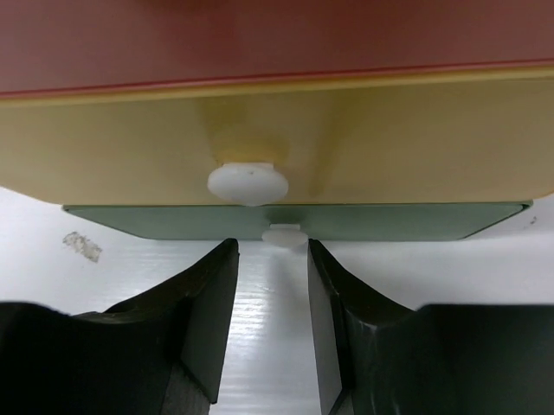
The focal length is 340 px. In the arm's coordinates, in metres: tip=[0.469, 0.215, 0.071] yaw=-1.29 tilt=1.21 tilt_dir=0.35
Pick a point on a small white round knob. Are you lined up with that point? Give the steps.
Small white round knob: pixel (243, 183)
Spot straight below the gripper: (271, 248)
Error right in the picture ~ 0.006 m (as if seen from straight overhead; perspective puts the point's pixel left of the landing spot)
Error up in the picture ~ 0.003 m
Picture right, in the arm's axes = (cos(yaw), sin(yaw)) = (cos(-1.29), sin(-1.29)) = (0.277, -0.961)
Picture up, in the arm's axes = (-sin(yaw), cos(yaw)) = (0.961, 0.277)
Move = error right * picture right + error up * picture up = 0.006 * (0.277, -0.961) + 0.003 * (0.961, 0.277) = (0.005, -0.005) m
Target = tip + move = (0.469, 0.215) + (0.005, -0.005) = (0.474, 0.210) m
Distance to move = sqrt(0.005**2 + (-0.005)**2) = 0.007 m
Lined up (within 0.02 m)? 0.007 < 0.02, so yes
